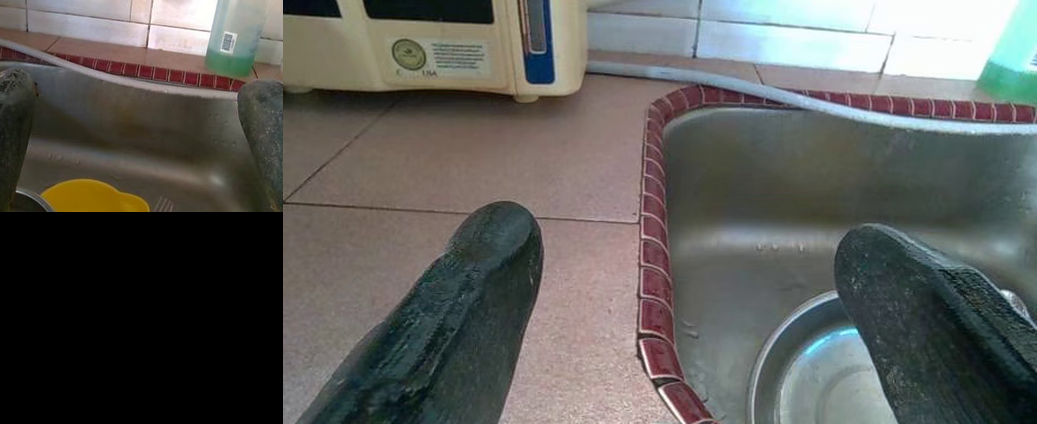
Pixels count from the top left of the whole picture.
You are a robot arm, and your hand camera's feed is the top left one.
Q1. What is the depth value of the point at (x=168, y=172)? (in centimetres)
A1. 45.2 centimetres

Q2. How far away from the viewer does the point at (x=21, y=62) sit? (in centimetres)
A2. 40.5 centimetres

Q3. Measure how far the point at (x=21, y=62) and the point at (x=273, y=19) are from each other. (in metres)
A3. 0.350 metres

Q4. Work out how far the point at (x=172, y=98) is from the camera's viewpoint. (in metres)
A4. 0.400 metres

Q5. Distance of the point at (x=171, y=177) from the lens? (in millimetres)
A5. 450 millimetres

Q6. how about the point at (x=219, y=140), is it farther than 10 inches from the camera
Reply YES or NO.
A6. YES

